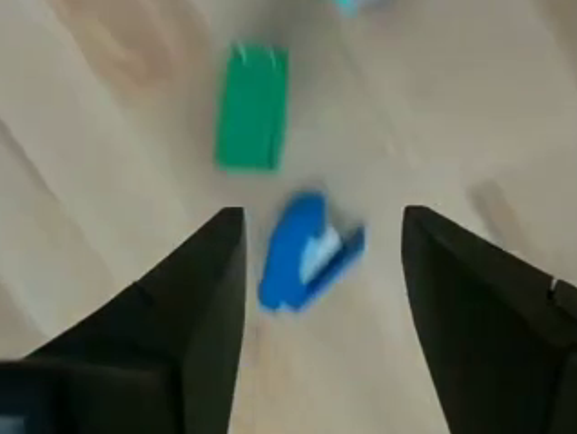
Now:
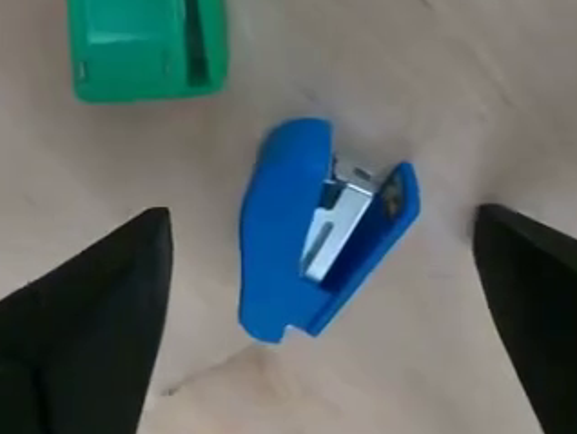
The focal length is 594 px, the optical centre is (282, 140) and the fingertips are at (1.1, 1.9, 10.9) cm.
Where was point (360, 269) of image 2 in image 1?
[328, 282]
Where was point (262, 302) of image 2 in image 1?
[274, 287]
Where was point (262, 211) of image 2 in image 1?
[281, 239]
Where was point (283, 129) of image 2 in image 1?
[300, 201]
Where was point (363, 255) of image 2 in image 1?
[331, 274]
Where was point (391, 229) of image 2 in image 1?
[347, 261]
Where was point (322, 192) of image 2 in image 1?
[315, 231]
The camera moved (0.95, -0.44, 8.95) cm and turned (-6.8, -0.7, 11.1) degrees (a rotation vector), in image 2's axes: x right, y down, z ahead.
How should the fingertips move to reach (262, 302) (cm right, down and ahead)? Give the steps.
Match in image 1: (274, 287)
Lens distortion: small
Corrected for the turn = (274, 287) rotated by (6.8, 0.7, -11.1) degrees = (302, 213)
Shift in y = 213 - 302 = -89 px
Pixels from centre = 213 - 140 = 73 px
Depth = (focal length × move down - pixels from centre × move ahead) / shift = (594 × (-0.44) - 73 × 8.95) / (-89) = (-261.36 - 653.35) / (-89) = -914.71 / (-89) = 10.3 cm
Right of the camera = (x - centre x) × depth / focal length = (262 - 282) × 10.3 / 594 = -0.3 cm
Down from the camera = (y - centre y) × depth / focal length = (302 - 140) × 10.3 / 594 = 2.8 cm
From the fingertips = (right, down, depth) - fingertips = (-0.3, 2.8, 10.3) - (1.1, 1.9, 10.9) = (-1.4, 0.9, -0.6) cm
Between the fingers? yes
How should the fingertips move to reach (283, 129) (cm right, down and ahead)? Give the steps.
Match in image 1: (300, 201)
Lens distortion: small
Corrected for the turn = (300, 201) rotated by (6.8, 0.7, -11.1) degrees = (312, 125)
Shift in x = 312 - 283 = 29 px
Pixels from centre = 312 - 282 = 30 px
Depth = (focal length × move right - pixels from centre × move ahead) / shift = (594 × 0.95 - 30 × 8.95) / 29 = (564.3 - 268.5) / 29 = 295.8 / 29 = 10.2 cm
Right of the camera = (x - centre x) × depth / focal length = (283 - 282) × 10.2 / 594 = 0.0 cm
Down from the camera = (y - centre y) × depth / focal length = (129 - 140) × 10.2 / 594 = -0.2 cm
From the fingertips = (right, down, depth) - fingertips = (0.0, -0.2, 10.2) - (1.1, 1.9, 10.9) = (-1.1, -2.1, -0.7) cm
Between the fingers? no
